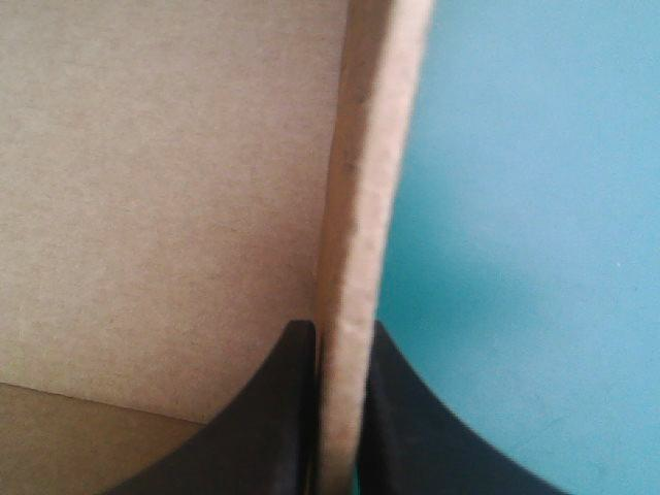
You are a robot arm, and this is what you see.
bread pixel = bread not visible
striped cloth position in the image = not in this picture
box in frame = true
